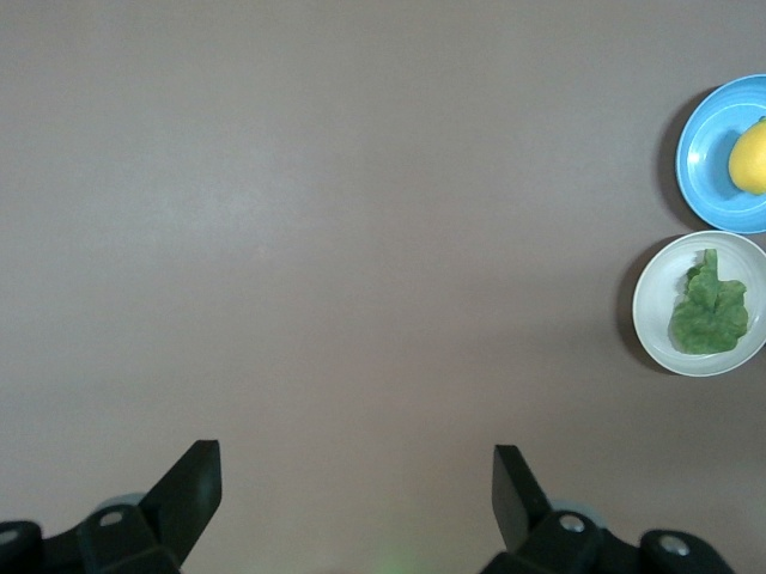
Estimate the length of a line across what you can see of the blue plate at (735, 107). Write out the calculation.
True span: about 18.0 cm
Edges: (721, 86), (721, 229)
Apparent span = 229 - 86 = 143 px
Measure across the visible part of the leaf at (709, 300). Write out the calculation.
True span: about 14.4 cm
Edges: (709, 249), (709, 353)
Apparent span = 353 - 249 = 104 px
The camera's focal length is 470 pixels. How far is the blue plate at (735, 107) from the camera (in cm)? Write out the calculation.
Depth = focal length * true span / apparent span = 470 * 18.0 / 143 = 59.2 cm
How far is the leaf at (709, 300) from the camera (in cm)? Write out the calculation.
Depth = focal length * true span / apparent span = 470 * 14.4 / 104 = 65.1 cm
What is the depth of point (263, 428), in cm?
66.4
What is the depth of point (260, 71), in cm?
60.0
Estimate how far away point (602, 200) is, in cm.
62.3
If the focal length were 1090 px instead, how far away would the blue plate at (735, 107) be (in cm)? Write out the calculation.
Depth = focal length * true span / apparent span = 1090 * 18.0 / 143 = 137.2 cm
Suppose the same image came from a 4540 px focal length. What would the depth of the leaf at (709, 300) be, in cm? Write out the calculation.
Depth = focal length * true span / apparent span = 4540 * 14.4 / 104 = 628.6 cm
